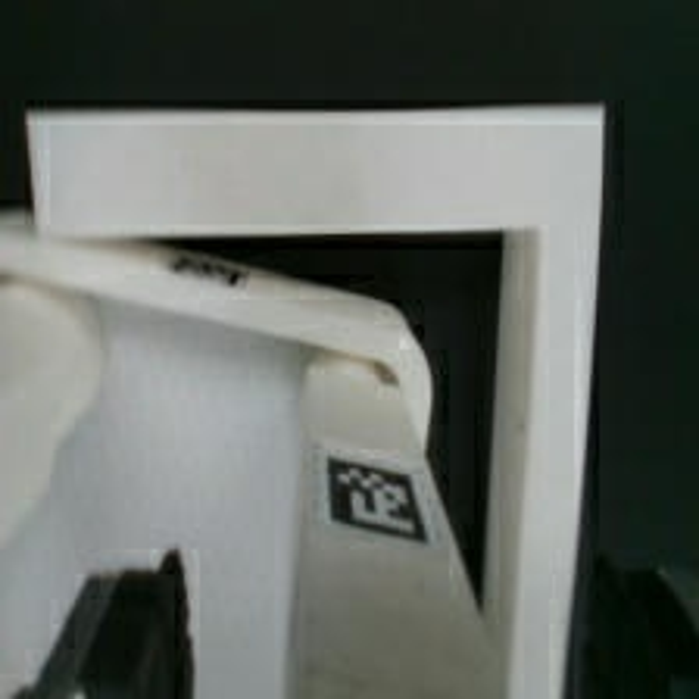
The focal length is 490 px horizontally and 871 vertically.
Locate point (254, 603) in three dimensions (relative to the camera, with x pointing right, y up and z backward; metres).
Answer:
(-0.038, -0.055, -0.187)

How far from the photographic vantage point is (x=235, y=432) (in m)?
0.178

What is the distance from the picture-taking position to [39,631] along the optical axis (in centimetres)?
18.0

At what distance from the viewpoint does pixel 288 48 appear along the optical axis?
0.165 m

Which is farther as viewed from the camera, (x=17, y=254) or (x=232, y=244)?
(x=232, y=244)

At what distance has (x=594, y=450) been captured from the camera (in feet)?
0.641

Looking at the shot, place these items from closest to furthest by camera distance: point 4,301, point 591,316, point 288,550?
point 4,301 → point 591,316 → point 288,550

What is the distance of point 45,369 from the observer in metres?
0.131

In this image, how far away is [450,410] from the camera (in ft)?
0.615

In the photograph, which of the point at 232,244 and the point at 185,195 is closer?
the point at 185,195

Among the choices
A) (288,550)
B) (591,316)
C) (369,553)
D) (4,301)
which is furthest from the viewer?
(288,550)

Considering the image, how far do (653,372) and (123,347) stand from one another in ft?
0.650

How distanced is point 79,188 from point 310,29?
2.98 inches

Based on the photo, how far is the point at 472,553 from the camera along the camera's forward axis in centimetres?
19.6

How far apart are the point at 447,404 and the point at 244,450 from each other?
7.6 cm

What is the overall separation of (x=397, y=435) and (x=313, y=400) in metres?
0.025

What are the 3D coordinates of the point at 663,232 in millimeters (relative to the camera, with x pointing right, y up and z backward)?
(116, 24, -186)

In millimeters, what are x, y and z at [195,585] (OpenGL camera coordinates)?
(-59, -50, -184)

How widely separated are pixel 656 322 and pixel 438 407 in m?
0.087

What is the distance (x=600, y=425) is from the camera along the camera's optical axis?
0.637ft

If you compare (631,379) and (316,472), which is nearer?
(316,472)

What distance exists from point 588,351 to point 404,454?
76mm

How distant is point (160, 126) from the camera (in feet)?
0.453
